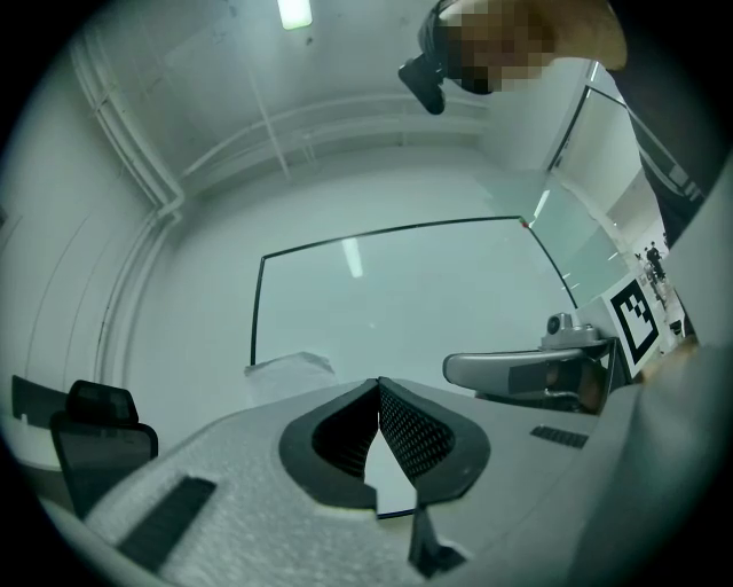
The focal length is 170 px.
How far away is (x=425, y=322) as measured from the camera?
1.537 ft

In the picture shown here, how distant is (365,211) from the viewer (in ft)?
3.77

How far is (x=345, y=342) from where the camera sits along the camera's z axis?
464mm

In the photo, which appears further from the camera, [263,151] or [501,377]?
[263,151]

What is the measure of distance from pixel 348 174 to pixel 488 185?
4.294 feet

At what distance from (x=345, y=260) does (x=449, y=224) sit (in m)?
0.44

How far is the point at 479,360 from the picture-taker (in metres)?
0.12

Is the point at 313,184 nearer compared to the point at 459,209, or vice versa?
the point at 459,209

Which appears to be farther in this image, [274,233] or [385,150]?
[385,150]

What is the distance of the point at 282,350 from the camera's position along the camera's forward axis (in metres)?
0.47

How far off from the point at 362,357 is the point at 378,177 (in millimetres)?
1526

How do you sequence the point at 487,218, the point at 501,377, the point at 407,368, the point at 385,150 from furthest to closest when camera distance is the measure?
1. the point at 385,150
2. the point at 487,218
3. the point at 407,368
4. the point at 501,377

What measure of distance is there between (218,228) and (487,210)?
2372mm

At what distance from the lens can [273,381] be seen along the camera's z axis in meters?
0.42

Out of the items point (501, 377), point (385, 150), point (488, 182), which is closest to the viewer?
point (501, 377)

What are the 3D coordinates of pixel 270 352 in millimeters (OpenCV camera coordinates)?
(-294, 177, 464)

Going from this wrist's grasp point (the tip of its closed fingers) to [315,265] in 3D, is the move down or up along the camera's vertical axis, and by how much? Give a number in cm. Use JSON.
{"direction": "up", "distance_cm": 15.2}

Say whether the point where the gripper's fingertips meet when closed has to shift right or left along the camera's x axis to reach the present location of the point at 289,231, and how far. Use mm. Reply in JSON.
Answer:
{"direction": "left", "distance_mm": 580}

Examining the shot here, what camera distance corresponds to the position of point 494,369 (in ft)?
0.36

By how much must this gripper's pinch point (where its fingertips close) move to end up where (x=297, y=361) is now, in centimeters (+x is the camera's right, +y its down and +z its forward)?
(-20.0, 12.9, 31.7)

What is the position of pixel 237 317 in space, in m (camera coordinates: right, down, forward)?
(-0.763, 0.135, 0.861)

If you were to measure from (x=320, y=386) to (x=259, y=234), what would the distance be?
1.26 m

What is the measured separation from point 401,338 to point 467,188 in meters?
1.49

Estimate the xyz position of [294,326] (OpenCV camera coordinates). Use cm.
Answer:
(-22.5, 9.8, 49.6)

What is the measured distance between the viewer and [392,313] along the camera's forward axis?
0.49 metres

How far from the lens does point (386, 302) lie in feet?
1.66

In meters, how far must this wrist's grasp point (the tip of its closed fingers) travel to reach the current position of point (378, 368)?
0.34
